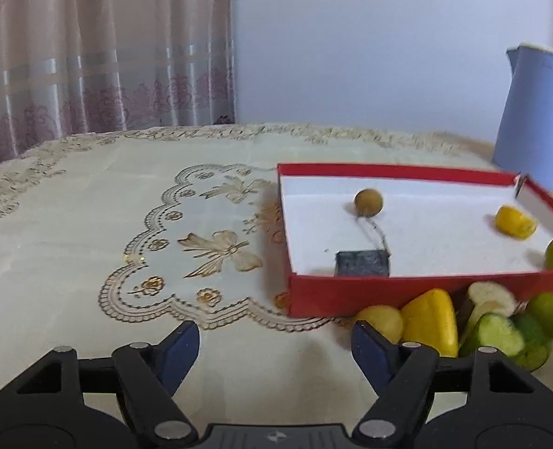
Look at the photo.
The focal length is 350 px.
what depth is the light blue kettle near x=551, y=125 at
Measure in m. 0.41m
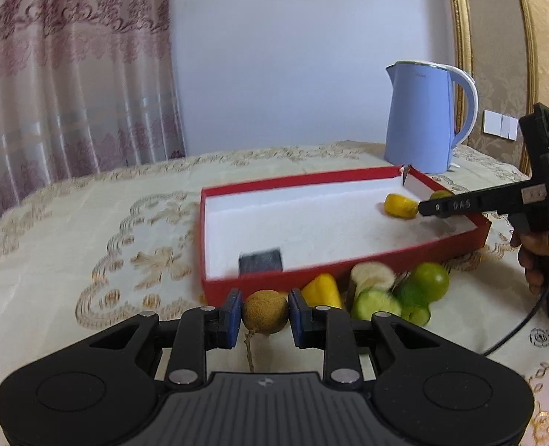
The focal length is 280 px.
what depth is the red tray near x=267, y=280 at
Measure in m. 0.20m
